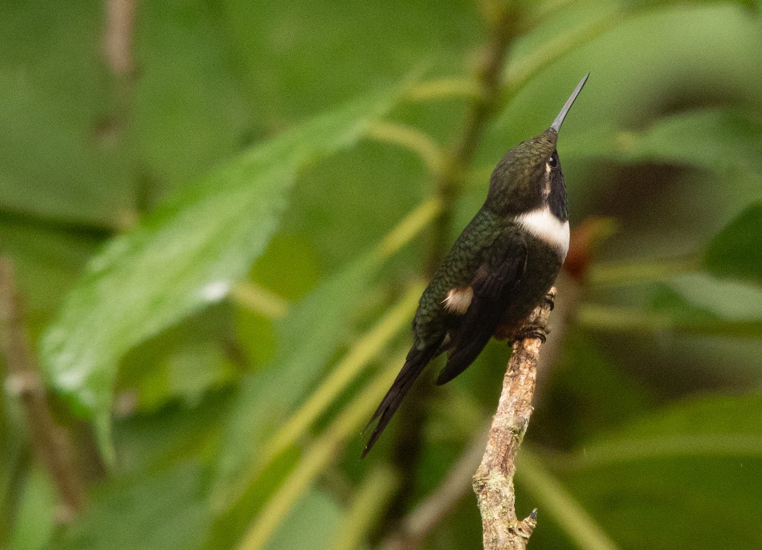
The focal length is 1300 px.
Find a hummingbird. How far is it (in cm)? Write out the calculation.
Position in the image: (492, 268)
Opposite edges: (364, 454), (587, 76)
Size in pixels = sqrt((587 - 364)**2 + (454 - 76)**2) = 439 px
Actual size ~ 6.7 cm
Depth = focal length * actual size / size in pixels = 1300 * 6.7 / 439 = 19.8 cm
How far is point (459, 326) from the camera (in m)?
0.20
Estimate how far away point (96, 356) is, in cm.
28.7
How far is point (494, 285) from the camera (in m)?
0.20
